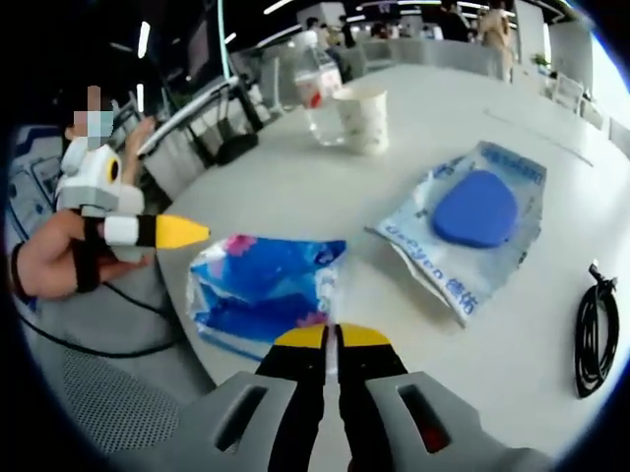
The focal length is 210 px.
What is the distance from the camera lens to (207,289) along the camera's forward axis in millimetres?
159

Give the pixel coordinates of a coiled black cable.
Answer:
(595, 340)

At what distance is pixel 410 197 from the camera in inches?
6.88

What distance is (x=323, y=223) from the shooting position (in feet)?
0.65

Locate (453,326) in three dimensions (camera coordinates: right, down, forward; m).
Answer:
(0.086, 0.064, 0.109)

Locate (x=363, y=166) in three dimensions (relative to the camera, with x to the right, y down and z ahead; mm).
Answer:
(47, -77, 238)

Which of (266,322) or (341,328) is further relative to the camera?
(266,322)

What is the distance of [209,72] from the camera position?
1.051 ft

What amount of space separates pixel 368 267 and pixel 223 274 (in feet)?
0.40

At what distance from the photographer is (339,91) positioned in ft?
0.74

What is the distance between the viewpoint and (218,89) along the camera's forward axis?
0.31 metres

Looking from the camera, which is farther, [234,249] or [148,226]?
[234,249]

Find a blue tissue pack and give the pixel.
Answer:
(264, 290)

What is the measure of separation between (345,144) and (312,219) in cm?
14.7

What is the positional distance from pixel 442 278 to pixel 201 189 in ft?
1.27

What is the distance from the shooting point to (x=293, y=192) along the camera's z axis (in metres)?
0.24

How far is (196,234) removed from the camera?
14.9 cm

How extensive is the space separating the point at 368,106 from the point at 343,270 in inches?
6.78

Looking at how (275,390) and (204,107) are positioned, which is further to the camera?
(204,107)
